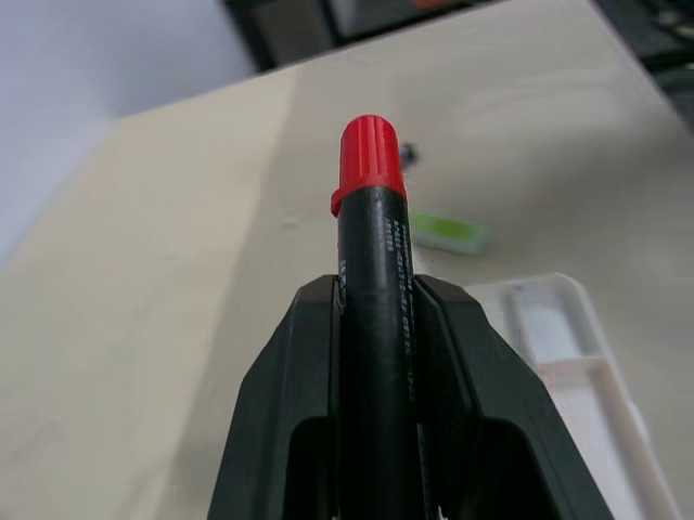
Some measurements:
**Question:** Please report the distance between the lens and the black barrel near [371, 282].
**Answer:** 8.9 cm.

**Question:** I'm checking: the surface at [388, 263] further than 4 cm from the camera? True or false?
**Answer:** True.

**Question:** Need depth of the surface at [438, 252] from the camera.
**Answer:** 35.0 cm from the camera.

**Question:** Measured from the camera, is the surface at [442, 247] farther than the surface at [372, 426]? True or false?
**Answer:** True.

